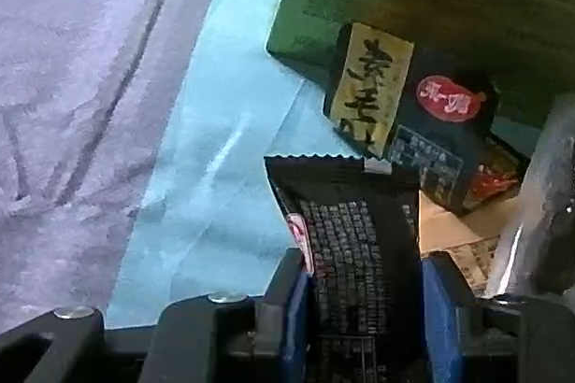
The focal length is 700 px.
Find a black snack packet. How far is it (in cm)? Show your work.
Location: (399, 101)
Opposite edges: (334, 52), (520, 179)
Apparent size = √((520 - 334)² + (179 - 52)²) = 225 px
True size ≈ 7.4 cm
Distance from the camera = focal length · true size / apparent size = 700 · 7.4 / 225 = 23.0 cm
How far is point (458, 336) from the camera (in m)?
0.096
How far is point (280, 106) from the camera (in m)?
0.238
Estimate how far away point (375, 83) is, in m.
0.225
